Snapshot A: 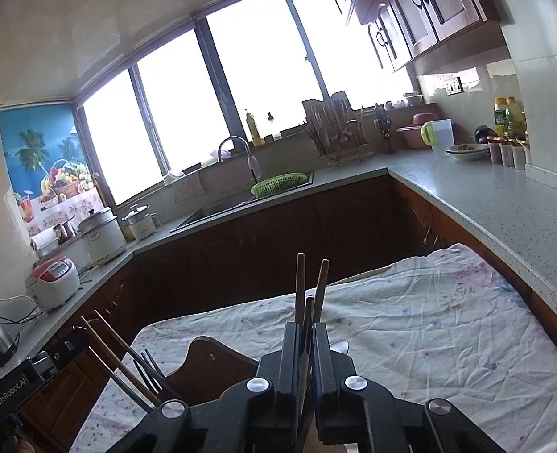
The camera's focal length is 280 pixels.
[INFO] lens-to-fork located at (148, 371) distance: 0.19 m
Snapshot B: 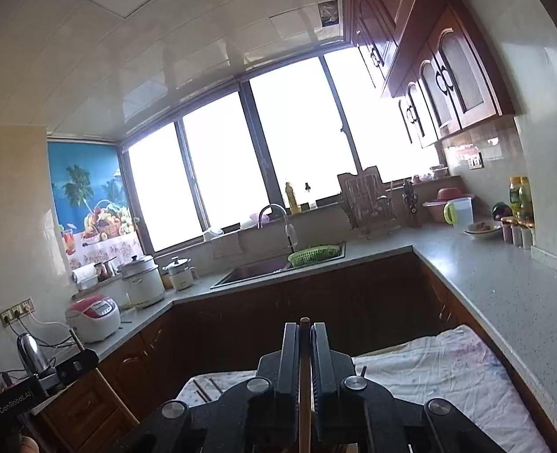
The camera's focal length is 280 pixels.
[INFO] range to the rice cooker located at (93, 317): 1.06 m
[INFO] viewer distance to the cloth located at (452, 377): 0.38 m
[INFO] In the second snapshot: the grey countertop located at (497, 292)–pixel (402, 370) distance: 0.33 m
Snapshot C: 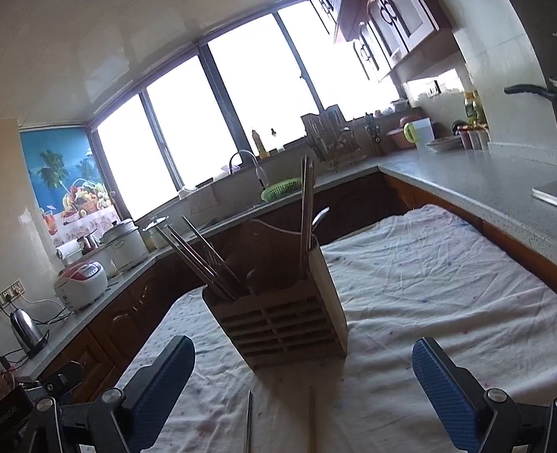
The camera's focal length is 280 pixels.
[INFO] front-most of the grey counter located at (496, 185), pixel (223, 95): the grey counter located at (496, 185)
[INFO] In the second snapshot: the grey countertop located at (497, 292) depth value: 0.52 m
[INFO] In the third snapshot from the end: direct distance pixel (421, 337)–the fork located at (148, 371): 0.33 m
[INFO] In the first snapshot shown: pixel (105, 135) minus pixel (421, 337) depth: 1.65 m
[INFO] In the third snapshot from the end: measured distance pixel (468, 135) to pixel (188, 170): 1.84 m
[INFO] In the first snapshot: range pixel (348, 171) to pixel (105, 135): 2.05 m
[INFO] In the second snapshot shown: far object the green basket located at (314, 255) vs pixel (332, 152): pixel (332, 152)
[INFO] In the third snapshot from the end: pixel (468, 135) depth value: 1.16 m
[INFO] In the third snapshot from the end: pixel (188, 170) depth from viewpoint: 1.95 m
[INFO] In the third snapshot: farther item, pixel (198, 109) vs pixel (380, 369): pixel (198, 109)
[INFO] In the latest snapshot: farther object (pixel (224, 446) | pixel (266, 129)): pixel (266, 129)
